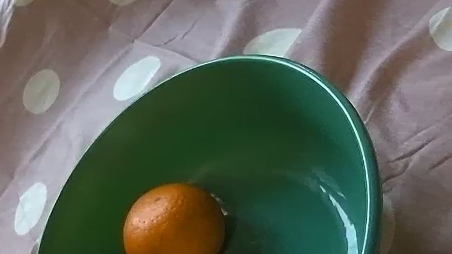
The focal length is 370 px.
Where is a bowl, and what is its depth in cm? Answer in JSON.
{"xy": [367, 159], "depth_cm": 11.9}
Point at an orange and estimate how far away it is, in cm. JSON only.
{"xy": [174, 229], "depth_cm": 20.0}
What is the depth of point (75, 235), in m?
0.226
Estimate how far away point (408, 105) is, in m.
0.215
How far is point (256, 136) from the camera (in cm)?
22.7
